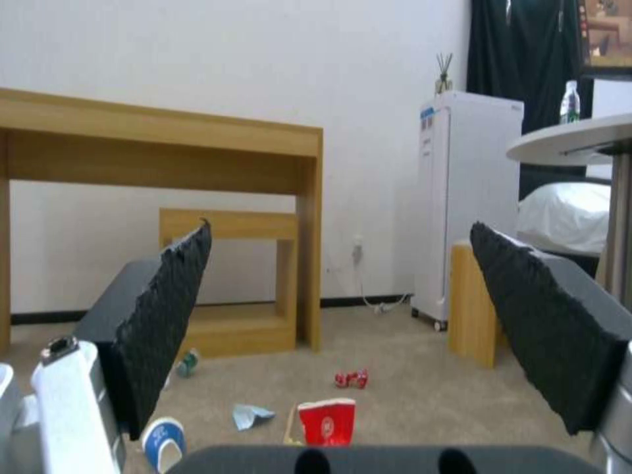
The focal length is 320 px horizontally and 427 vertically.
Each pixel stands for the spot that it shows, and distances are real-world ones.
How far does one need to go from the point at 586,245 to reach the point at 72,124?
2893mm

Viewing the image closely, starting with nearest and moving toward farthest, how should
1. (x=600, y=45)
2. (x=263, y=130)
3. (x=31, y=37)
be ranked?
(x=600, y=45) → (x=263, y=130) → (x=31, y=37)

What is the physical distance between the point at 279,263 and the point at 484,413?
1.075m

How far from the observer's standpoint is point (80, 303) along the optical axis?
171.4 centimetres

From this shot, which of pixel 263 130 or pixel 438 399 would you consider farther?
pixel 263 130

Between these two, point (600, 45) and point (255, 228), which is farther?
point (255, 228)

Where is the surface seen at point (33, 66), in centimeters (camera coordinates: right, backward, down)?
(-150.5, -166.0, -68.4)

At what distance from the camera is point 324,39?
7.019 ft

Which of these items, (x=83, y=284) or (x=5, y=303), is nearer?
(x=5, y=303)

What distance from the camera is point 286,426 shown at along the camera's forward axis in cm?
94.4

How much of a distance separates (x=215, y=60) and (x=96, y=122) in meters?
0.922

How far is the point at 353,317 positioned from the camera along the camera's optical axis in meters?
1.997

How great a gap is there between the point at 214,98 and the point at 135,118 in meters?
0.779

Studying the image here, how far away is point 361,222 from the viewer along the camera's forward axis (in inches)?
88.79

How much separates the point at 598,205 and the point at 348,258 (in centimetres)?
172.0

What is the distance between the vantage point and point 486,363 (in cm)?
139.4

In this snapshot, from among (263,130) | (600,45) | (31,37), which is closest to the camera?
(600,45)

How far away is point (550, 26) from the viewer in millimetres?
2703

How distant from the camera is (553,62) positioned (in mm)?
2732

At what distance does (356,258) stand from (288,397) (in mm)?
1246

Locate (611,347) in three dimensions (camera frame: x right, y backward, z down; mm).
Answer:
(67, -71, 19)

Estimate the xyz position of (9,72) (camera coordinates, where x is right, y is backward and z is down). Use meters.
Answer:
(-1.600, -1.629, -0.649)

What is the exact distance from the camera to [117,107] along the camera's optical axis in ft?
3.934
